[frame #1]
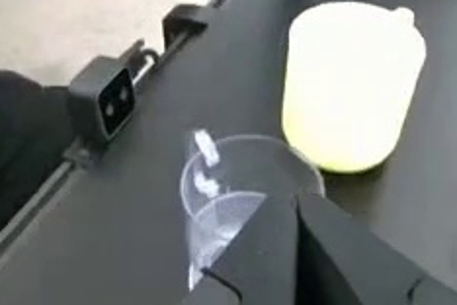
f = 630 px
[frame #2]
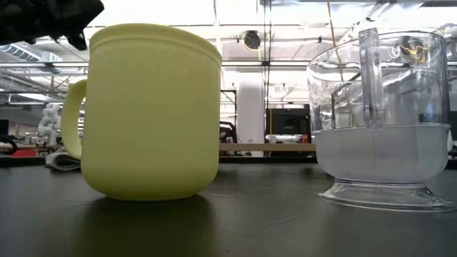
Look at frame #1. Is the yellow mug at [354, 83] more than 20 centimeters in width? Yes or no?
No.
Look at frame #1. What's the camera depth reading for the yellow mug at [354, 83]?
37.9 centimeters.
